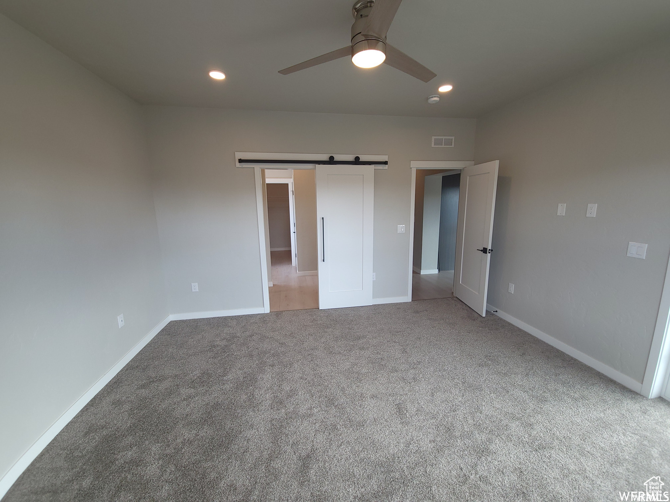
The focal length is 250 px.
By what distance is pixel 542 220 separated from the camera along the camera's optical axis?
2600 millimetres

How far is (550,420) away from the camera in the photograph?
168cm

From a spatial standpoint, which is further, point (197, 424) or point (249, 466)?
point (197, 424)

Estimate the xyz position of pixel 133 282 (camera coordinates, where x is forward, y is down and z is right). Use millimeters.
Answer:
(2545, 320, -2037)

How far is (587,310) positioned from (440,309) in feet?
4.80

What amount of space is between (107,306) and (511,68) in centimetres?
399

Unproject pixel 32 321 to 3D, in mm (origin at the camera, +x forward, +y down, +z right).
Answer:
(1550, 434, -1862)

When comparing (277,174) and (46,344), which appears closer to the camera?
(46,344)

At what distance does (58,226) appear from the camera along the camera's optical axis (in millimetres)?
1745

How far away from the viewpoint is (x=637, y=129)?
184 cm

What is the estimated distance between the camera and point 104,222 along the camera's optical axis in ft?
7.12

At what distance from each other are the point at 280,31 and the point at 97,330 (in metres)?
2.65

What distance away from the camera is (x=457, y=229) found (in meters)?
3.72

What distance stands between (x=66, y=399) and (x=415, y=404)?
2.47 metres

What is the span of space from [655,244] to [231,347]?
3609 millimetres

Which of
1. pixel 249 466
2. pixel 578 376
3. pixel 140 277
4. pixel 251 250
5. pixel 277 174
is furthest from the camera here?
pixel 277 174

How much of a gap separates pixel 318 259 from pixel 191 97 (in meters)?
2.27

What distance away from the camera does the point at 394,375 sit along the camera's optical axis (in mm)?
2146

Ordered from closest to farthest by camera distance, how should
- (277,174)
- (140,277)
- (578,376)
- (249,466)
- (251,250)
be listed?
(249,466) → (578,376) → (140,277) → (251,250) → (277,174)

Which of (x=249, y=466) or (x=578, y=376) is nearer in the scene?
(x=249, y=466)

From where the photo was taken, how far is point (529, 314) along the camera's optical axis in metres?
2.80

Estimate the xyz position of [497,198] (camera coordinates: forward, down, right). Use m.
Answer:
(3.13, -0.66, 2.02)

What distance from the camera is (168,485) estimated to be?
132cm
